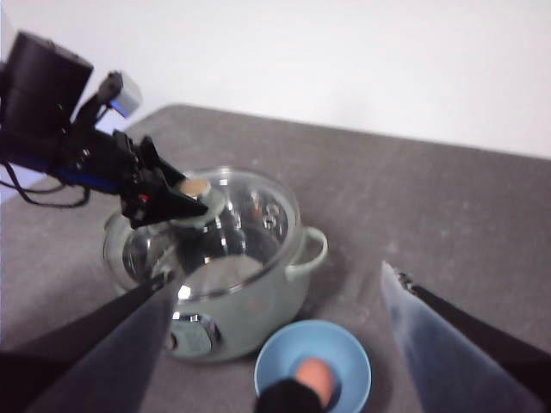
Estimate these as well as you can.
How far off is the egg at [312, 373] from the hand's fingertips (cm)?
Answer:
Approx. 32 cm.
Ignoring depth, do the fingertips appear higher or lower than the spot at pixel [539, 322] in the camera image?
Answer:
Higher.
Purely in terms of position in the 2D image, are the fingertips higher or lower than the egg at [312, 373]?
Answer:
Higher.
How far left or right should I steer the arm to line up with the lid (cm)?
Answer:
9 cm to the left.
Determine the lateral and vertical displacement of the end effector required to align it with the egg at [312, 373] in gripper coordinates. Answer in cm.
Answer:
3 cm to the right and 25 cm down.
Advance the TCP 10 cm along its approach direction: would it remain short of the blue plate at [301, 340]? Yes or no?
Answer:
Yes.
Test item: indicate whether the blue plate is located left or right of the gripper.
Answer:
Right.
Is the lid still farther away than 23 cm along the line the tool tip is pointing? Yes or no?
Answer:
Yes.
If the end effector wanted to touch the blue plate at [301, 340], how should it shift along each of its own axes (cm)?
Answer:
2 cm to the right, 24 cm down and 25 cm forward.
